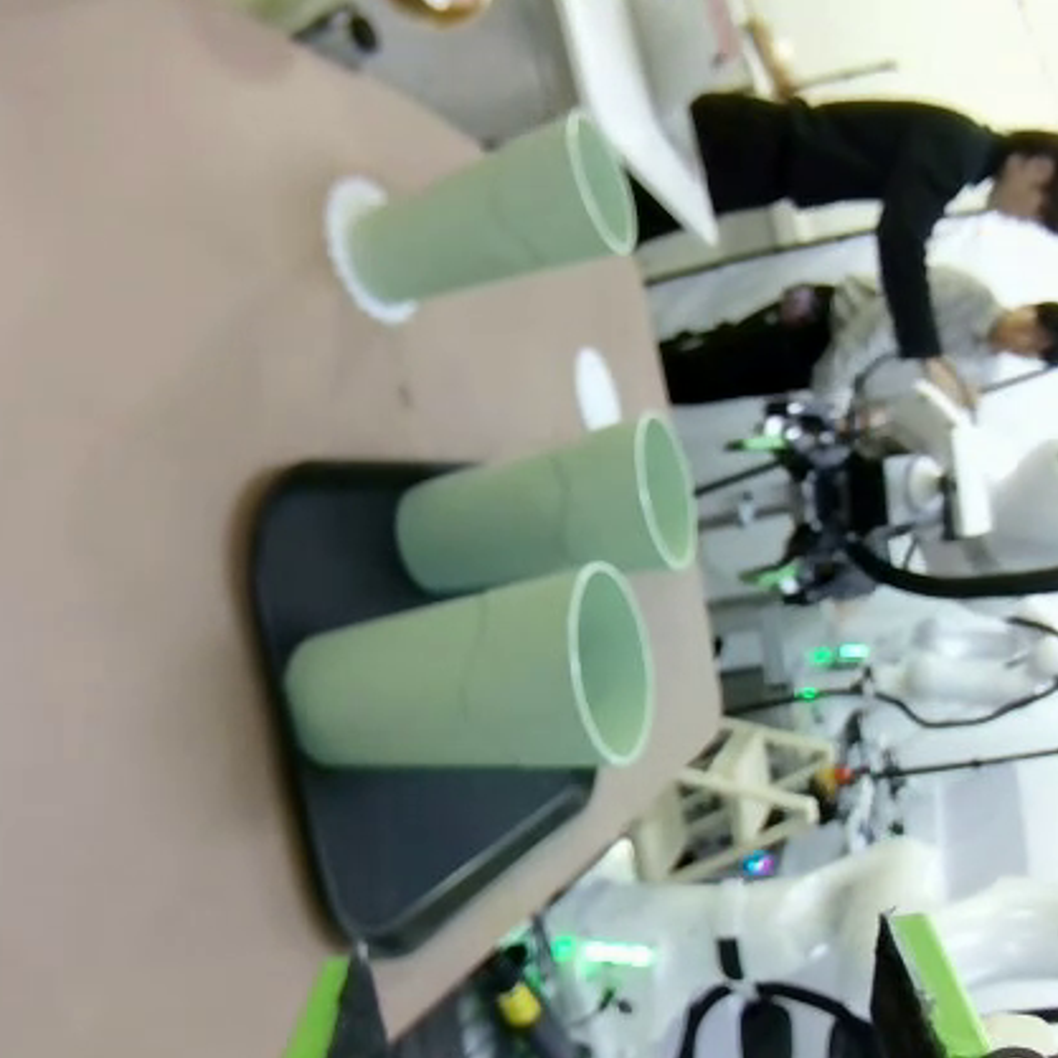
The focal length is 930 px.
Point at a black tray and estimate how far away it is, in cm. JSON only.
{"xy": [407, 843], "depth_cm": 50.5}
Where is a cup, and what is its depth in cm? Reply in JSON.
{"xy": [518, 676], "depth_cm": 36.6}
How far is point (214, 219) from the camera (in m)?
0.423
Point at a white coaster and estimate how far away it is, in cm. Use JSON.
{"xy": [356, 196], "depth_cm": 54.1}
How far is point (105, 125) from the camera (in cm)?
35.4
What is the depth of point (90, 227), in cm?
34.8
